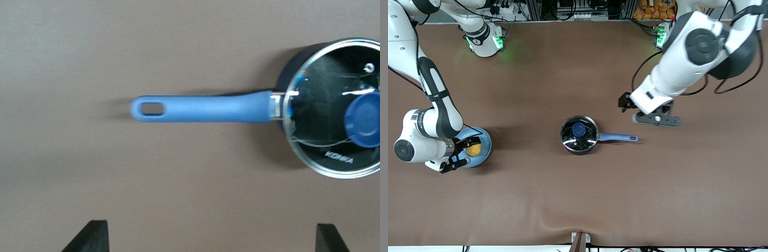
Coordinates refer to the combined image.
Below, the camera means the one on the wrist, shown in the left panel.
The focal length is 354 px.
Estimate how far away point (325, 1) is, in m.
0.481
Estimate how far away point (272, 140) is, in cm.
51.1
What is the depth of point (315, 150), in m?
0.441
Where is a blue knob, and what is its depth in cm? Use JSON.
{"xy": [367, 117], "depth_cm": 38.2}
